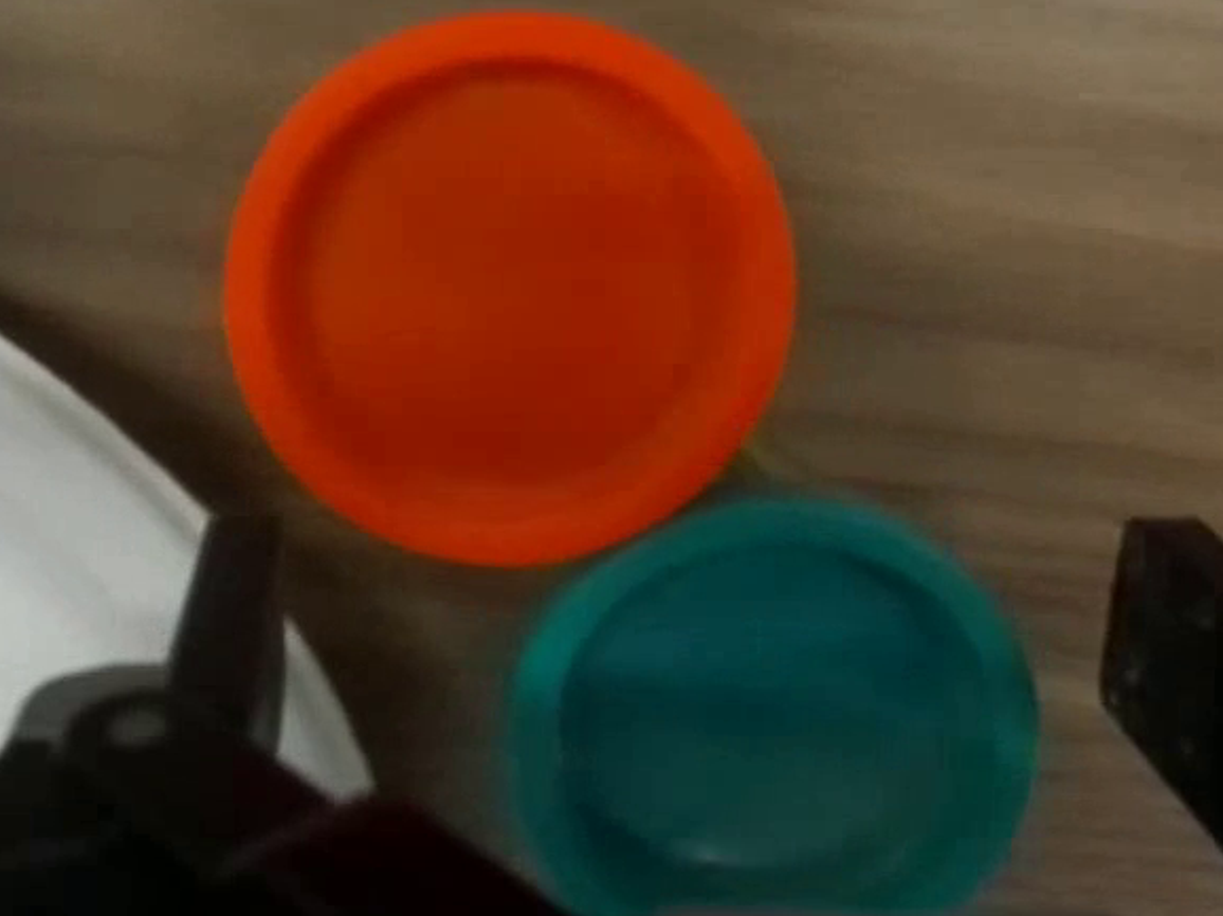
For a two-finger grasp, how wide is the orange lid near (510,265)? 5.2 cm
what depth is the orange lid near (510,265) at 14.3 cm
